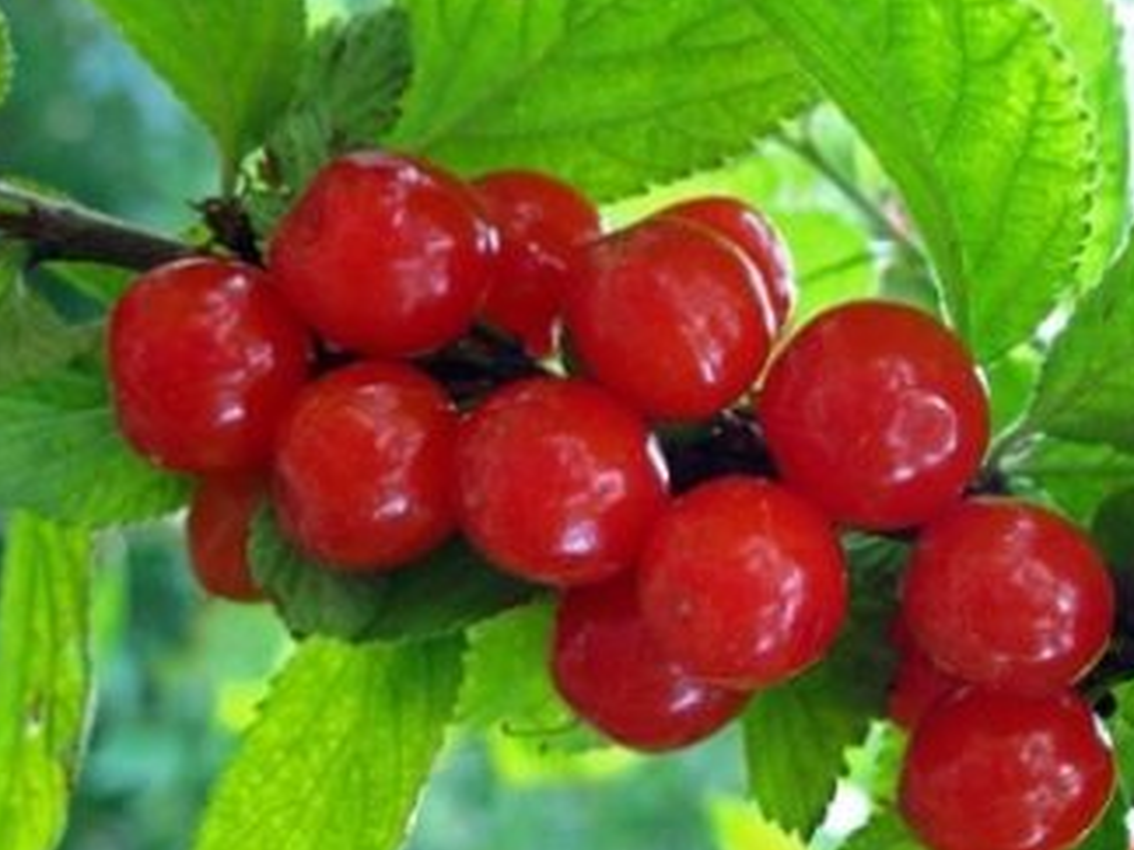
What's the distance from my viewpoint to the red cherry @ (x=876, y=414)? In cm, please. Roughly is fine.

Around 23 centimetres

